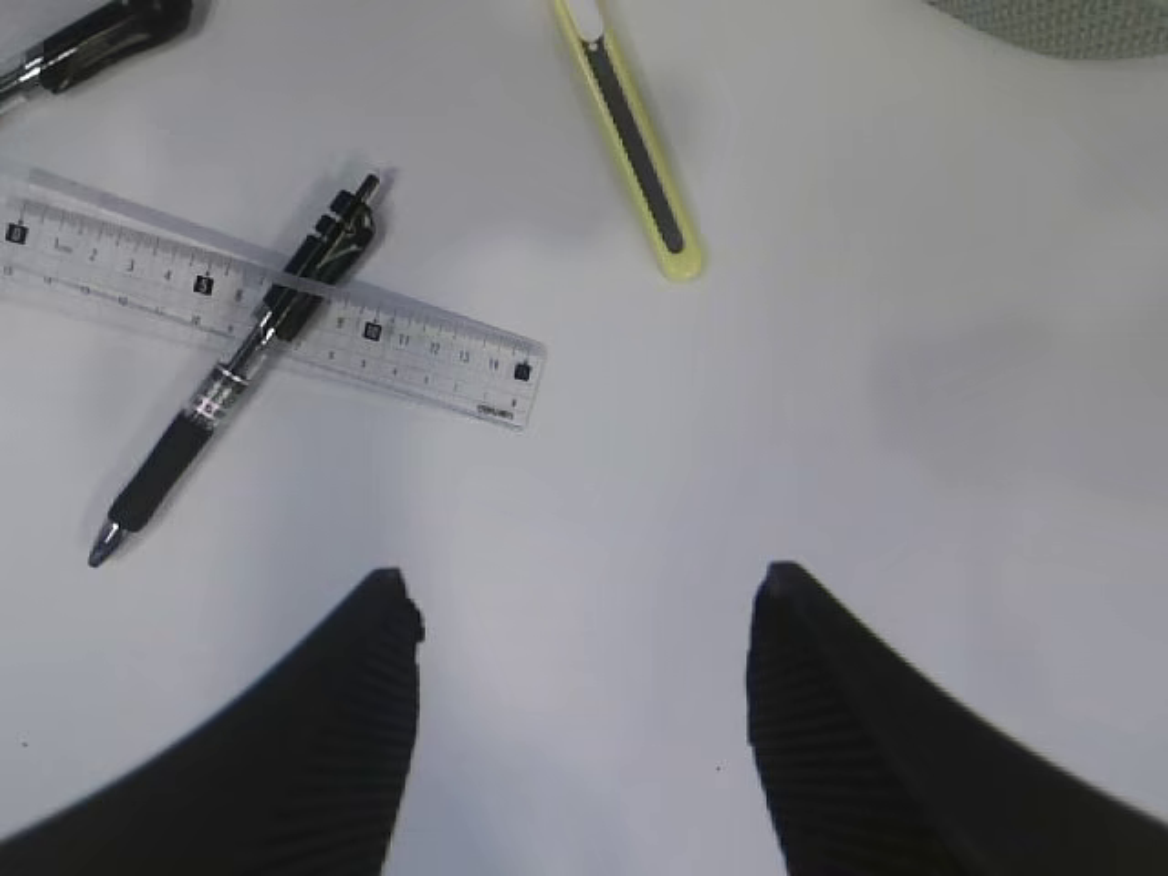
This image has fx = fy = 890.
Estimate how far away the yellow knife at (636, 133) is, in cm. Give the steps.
Actual size ≈ 1.5 cm
Edge pixels: (609, 145), (652, 127)
Size in the image = √((652 - 609)² + (145 - 127)²) = 47 px
Depth = focal length · actual size / size in the image = 890 · 1.5 / 47 = 28.4 cm
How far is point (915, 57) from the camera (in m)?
0.31
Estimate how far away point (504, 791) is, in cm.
30.8
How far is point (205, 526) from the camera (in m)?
0.29
